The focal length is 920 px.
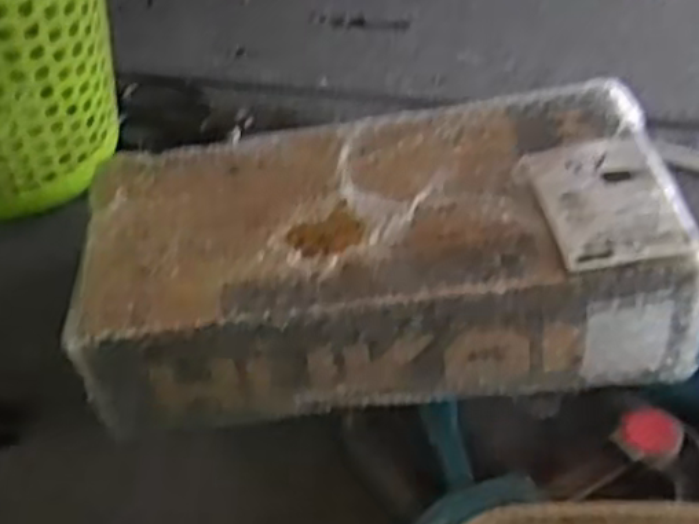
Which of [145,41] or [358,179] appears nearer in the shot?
[358,179]

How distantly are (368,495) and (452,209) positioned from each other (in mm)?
179

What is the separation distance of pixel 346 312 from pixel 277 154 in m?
0.145

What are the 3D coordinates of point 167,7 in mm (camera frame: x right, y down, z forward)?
(-217, -303, 1064)

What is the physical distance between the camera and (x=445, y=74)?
928 millimetres

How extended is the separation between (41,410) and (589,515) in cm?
36.2

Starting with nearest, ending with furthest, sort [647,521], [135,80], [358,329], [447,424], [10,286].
1. [647,521]
2. [358,329]
3. [447,424]
4. [10,286]
5. [135,80]

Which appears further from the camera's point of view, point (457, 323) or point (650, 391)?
point (650, 391)

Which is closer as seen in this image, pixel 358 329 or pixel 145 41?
pixel 358 329

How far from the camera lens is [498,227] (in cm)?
56.0

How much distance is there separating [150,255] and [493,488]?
247 millimetres

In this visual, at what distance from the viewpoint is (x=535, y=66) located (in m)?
0.933

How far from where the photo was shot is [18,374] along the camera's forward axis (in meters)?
0.654

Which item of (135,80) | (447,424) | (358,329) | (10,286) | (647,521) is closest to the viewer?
(647,521)

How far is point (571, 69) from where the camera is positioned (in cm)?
92.8

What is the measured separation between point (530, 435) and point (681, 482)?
9.3cm

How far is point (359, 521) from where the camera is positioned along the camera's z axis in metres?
0.562

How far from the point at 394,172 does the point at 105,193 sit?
0.200 meters

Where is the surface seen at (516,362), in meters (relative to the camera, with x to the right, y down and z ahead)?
(0.098, 0.058, 0.571)

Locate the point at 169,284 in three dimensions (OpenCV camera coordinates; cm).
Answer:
(-11.0, 1.3, 55.9)

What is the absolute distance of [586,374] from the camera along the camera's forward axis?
23.38 inches

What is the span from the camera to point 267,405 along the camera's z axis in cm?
57.1

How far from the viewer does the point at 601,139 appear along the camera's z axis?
607 mm
